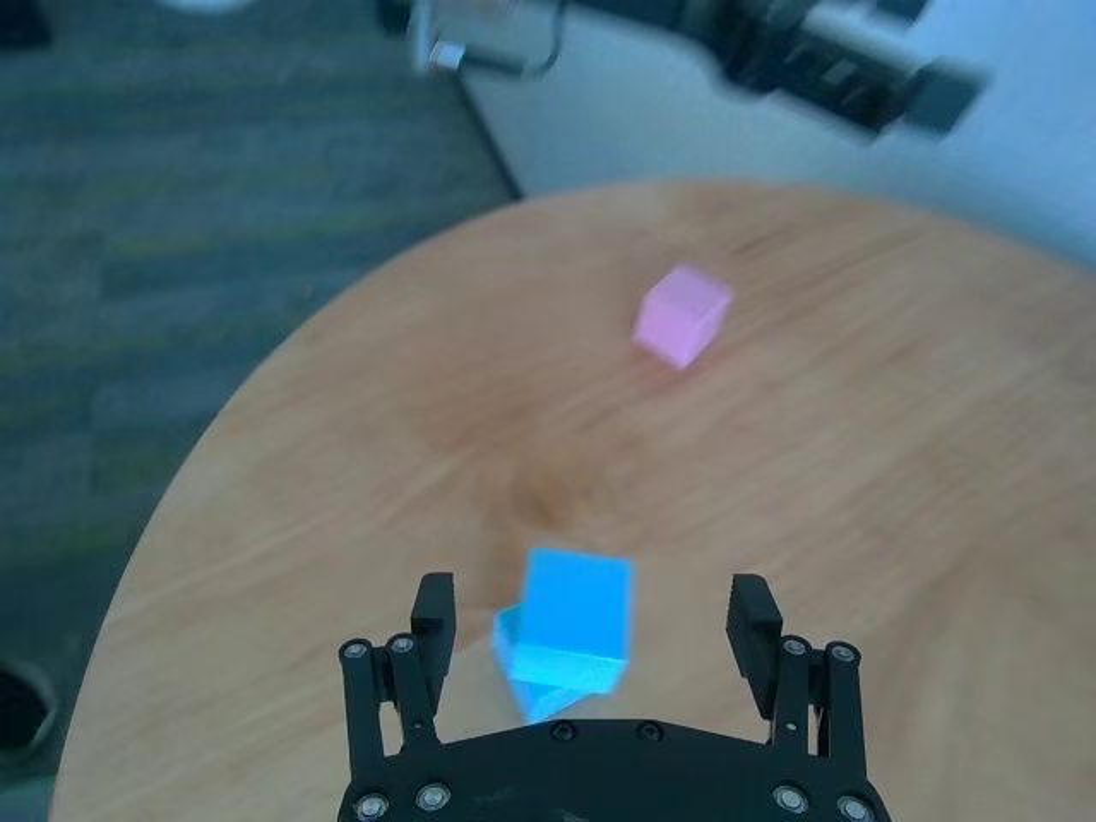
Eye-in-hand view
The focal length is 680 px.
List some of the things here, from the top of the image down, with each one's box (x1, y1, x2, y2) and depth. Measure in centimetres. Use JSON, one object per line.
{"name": "pink cube", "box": [632, 265, 733, 368], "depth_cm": 30.8}
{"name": "blue cube", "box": [507, 548, 632, 694], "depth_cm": 18.5}
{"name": "blue cube", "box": [493, 605, 586, 724], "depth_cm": 21.0}

